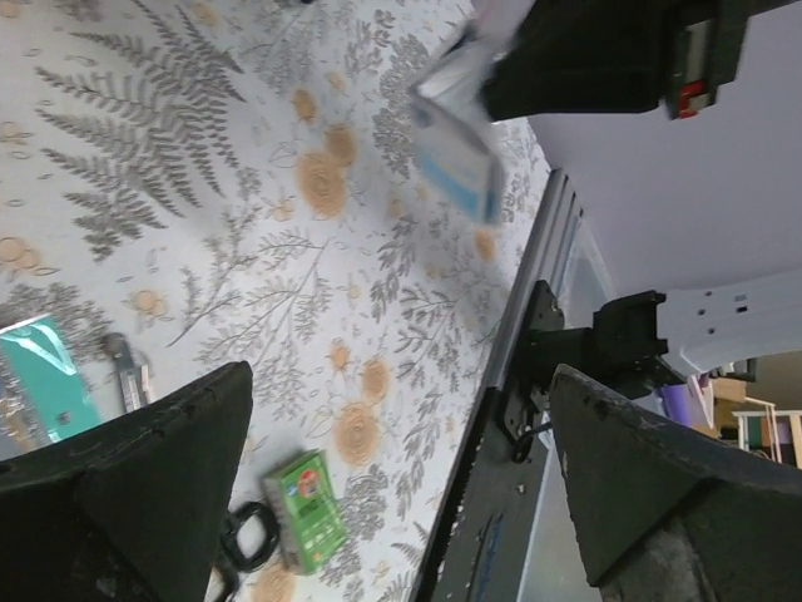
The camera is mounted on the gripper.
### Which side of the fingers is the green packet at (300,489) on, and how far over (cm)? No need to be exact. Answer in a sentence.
The TCP must translate sideways to align with the green packet at (300,489), by 6 centimetres left.

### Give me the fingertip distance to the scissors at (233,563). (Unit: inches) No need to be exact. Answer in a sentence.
The gap between the jaw tips and the scissors at (233,563) is about 7 inches.

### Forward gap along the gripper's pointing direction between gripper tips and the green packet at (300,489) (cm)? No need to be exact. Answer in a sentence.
Projected onto the approach axis, the distance from the fingertips to the green packet at (300,489) comes to 3 centimetres.

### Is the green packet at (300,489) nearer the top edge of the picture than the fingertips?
No.

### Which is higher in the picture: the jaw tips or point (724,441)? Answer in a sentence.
In the picture, the jaw tips appear higher than point (724,441).

